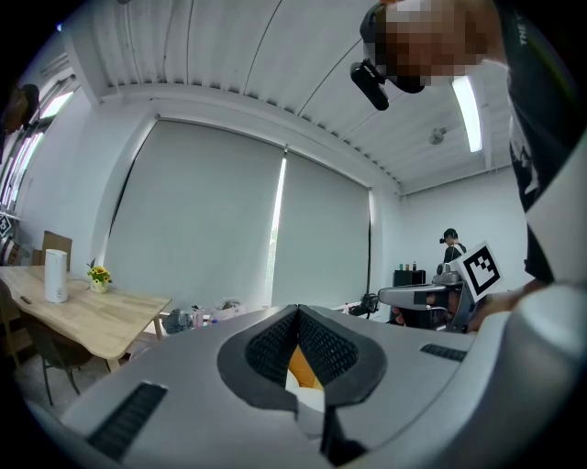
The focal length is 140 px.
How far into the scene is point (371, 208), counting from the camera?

approx. 2.35 m

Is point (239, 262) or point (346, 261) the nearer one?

point (239, 262)

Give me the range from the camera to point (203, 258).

approx. 1.16 m

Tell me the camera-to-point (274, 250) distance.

approx. 1.46 m

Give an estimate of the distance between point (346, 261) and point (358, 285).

approx. 0.49 m

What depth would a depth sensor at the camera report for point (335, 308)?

approx. 1.76 m

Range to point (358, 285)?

approx. 2.02 m

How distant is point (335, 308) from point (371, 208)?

approx. 1.84 m

